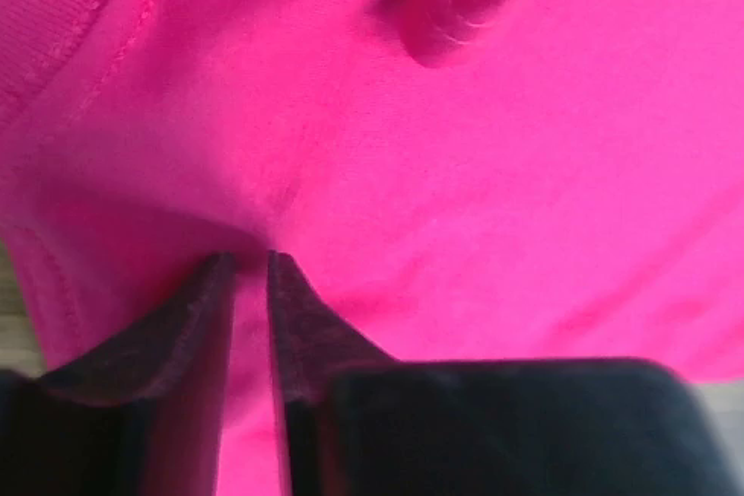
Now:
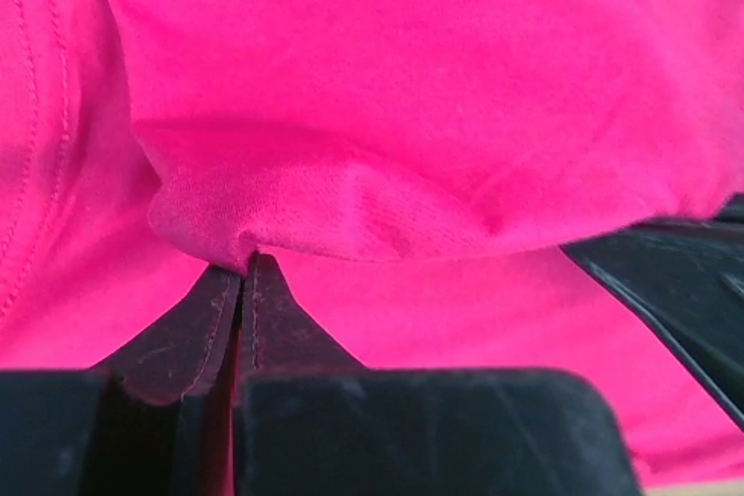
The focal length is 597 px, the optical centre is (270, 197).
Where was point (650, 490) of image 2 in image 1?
hidden
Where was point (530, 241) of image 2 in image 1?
moved
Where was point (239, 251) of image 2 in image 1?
moved
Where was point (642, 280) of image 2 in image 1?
moved
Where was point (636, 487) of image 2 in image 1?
on the gripper
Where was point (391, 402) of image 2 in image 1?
on the gripper
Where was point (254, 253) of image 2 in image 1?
on the gripper
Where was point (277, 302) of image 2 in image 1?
on the gripper
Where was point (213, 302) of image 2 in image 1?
on the gripper
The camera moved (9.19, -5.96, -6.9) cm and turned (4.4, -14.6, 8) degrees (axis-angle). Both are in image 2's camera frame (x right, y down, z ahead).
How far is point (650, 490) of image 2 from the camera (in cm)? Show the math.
Match in image 1: hidden, so can't triangulate
Estimated depth ≈ 32.3 cm
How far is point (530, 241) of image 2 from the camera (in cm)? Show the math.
Match in image 1: it moved, so can't triangulate
Estimated depth ≈ 14.6 cm
